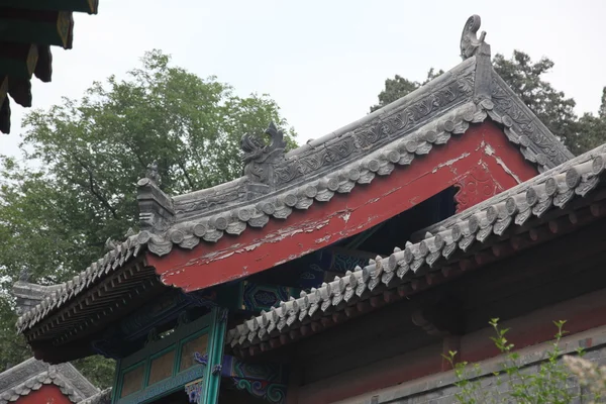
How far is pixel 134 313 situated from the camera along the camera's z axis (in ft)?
37.4

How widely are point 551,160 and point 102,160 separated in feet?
59.1

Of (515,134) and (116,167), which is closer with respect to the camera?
(515,134)

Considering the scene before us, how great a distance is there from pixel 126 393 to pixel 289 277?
9.84 ft

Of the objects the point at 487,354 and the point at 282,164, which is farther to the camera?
the point at 282,164

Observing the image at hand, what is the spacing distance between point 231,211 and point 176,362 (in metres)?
2.01

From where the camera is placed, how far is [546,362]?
6.27 m

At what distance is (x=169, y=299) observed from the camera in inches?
420

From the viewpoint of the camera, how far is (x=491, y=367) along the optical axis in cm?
673

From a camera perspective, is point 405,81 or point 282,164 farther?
point 405,81

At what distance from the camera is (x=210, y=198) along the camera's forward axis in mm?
9781

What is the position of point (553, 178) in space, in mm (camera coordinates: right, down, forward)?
(1507, -143, 5820)

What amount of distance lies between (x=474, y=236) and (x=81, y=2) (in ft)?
11.3

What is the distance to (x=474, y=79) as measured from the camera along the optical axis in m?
10.3

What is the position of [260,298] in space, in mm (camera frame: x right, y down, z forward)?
(-443, 996, 10008)

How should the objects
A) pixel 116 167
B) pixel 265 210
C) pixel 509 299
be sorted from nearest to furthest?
pixel 509 299, pixel 265 210, pixel 116 167

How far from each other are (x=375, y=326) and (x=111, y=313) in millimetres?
3952

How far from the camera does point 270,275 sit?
402 inches

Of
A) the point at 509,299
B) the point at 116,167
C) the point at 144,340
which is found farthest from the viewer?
the point at 116,167

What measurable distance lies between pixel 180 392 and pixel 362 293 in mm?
4577

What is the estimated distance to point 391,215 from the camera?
9969 mm

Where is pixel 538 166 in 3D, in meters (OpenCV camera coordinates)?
(2.55, -0.39, 10.49)

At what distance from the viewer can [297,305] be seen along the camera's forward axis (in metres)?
8.47
